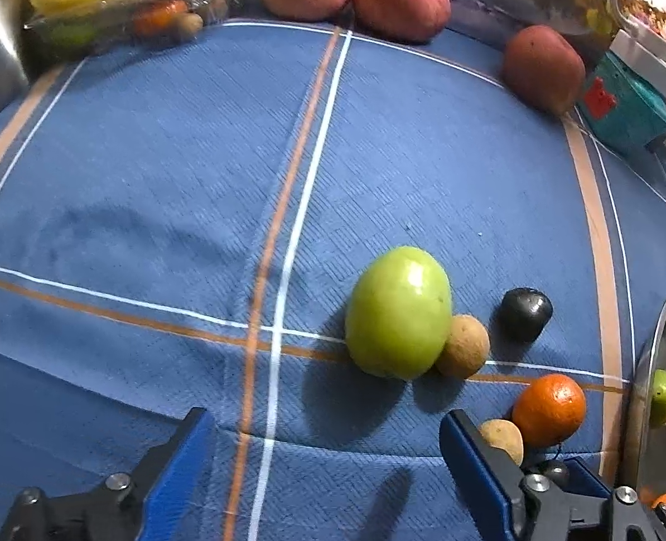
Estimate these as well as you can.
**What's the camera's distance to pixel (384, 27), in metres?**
0.218 m

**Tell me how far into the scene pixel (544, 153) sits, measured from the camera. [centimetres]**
20.9 cm

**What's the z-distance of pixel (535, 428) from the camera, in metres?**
0.115 m

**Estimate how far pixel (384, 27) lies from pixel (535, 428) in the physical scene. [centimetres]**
28.0 cm

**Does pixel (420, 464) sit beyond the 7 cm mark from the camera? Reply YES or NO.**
YES

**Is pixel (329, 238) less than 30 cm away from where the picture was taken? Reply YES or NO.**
YES

